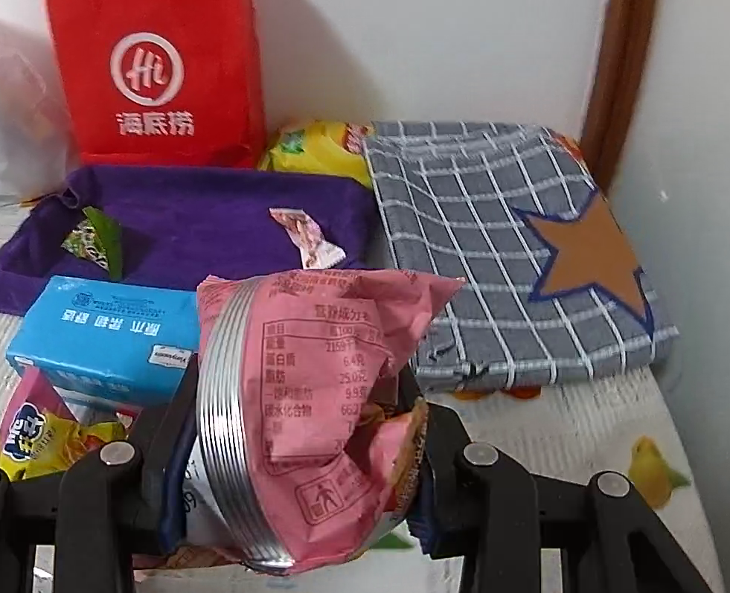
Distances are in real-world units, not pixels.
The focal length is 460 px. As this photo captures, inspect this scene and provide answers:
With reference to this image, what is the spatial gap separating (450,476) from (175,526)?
0.168 feet

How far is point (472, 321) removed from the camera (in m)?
0.355

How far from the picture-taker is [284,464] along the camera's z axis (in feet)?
0.251

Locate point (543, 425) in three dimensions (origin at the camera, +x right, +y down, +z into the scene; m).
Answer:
(0.140, 0.101, 0.327)

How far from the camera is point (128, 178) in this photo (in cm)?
47.4

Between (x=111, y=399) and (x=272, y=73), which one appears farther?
(x=272, y=73)

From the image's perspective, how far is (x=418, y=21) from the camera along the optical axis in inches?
19.44

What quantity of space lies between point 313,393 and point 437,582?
22.7 centimetres

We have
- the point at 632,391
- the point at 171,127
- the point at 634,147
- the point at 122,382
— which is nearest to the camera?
the point at 122,382

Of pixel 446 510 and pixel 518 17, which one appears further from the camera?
pixel 518 17

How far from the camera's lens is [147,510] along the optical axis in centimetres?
6.8

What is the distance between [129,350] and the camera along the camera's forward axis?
26.9 centimetres

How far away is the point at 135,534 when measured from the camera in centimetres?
6.4

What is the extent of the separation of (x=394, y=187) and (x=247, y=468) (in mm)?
383

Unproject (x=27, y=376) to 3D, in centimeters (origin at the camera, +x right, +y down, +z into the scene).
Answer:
(-22.5, 6.1, 24.6)

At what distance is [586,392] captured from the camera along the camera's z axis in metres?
0.352

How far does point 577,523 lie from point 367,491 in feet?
0.134

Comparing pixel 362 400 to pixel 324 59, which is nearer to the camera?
pixel 362 400

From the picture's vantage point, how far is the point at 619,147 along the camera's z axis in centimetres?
56.3

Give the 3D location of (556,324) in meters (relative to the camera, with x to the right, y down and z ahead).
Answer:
(0.168, 0.027, 0.377)

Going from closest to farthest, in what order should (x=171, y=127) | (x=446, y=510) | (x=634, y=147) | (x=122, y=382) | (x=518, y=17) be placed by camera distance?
1. (x=446, y=510)
2. (x=122, y=382)
3. (x=171, y=127)
4. (x=518, y=17)
5. (x=634, y=147)

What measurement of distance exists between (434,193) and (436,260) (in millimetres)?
119

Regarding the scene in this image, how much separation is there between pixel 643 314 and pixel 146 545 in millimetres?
421
